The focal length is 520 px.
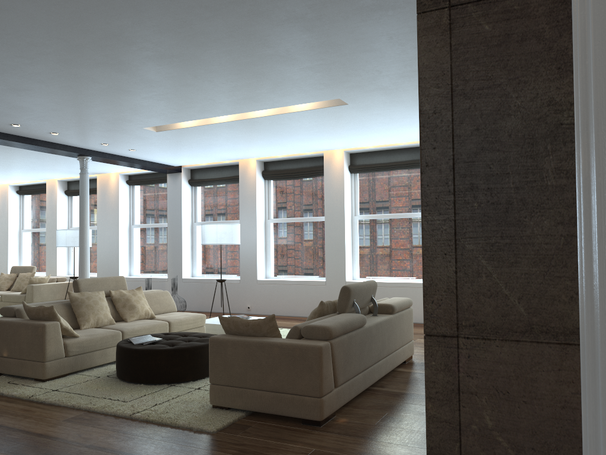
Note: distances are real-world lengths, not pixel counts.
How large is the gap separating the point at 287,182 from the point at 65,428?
7030 millimetres

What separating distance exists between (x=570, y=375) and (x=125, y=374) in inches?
175

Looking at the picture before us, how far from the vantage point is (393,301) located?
561cm

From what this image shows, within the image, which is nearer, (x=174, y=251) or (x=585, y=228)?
(x=585, y=228)

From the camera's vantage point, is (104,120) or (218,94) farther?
(104,120)

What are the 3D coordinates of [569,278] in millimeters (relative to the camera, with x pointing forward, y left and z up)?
(1448, -734, -141)

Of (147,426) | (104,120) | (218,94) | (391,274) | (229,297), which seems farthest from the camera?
(229,297)

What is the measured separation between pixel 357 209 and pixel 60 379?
5.88 metres

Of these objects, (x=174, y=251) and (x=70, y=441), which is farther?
(x=174, y=251)

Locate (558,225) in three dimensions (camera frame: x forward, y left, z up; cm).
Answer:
(146, -71, 1)

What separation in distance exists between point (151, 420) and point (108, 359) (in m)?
2.11

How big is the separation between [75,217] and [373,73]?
1012cm

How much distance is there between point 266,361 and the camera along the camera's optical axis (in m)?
3.97

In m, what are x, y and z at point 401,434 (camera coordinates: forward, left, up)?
(3.61, -0.68, -1.42)

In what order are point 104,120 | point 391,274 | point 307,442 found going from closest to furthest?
point 307,442 < point 104,120 < point 391,274

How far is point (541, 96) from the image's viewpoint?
1491mm

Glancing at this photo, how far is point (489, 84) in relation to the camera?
1555 millimetres

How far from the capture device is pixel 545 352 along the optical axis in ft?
4.82

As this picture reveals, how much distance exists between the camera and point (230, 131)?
7656 millimetres

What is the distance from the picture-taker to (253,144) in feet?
28.4

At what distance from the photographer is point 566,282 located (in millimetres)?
1450

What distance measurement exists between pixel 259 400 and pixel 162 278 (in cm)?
769

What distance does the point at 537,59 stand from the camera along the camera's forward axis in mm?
1498
